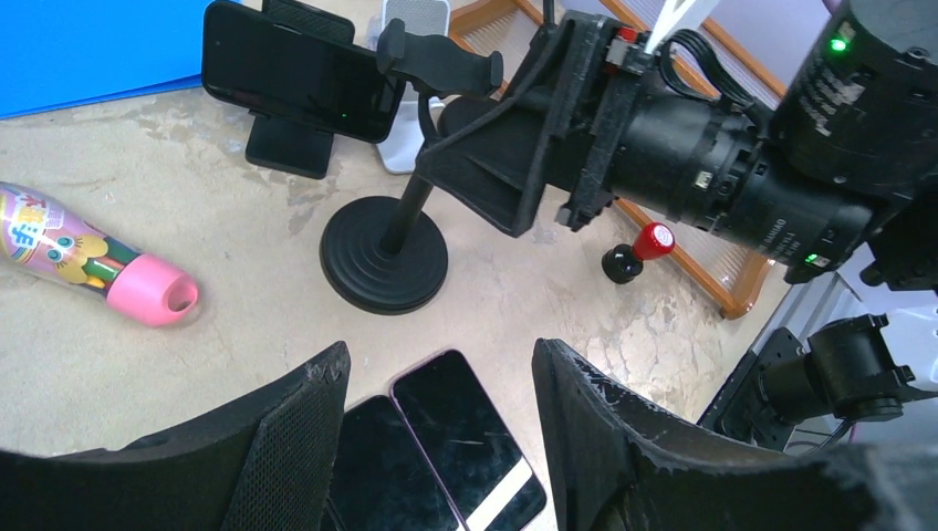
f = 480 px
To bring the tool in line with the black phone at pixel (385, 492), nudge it left.
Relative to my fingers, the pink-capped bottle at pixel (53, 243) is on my left.
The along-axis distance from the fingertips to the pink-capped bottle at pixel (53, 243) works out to 12.5 cm.
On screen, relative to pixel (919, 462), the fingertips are higher.
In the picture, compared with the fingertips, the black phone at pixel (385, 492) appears lower.
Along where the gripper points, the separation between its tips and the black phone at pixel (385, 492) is 2.7 cm.
